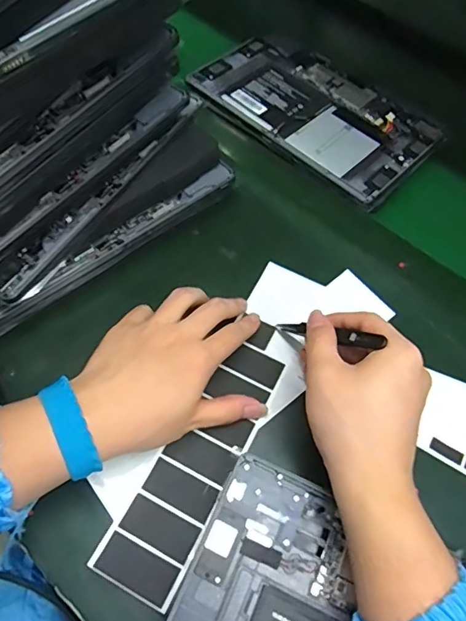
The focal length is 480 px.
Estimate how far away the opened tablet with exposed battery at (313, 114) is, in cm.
53.3
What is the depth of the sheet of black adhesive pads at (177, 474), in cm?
34.6
